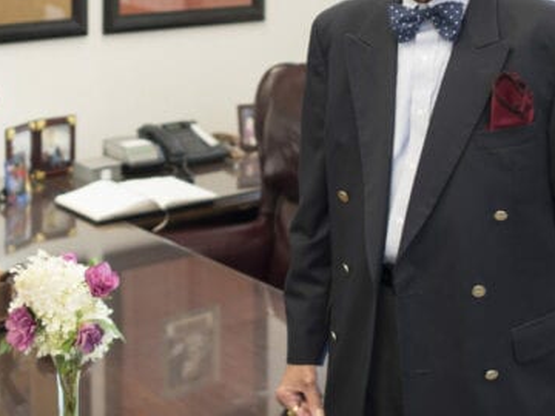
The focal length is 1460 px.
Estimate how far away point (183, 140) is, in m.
4.62
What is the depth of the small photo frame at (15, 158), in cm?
417.2
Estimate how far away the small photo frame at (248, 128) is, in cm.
478.1
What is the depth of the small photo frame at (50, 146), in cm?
441.4
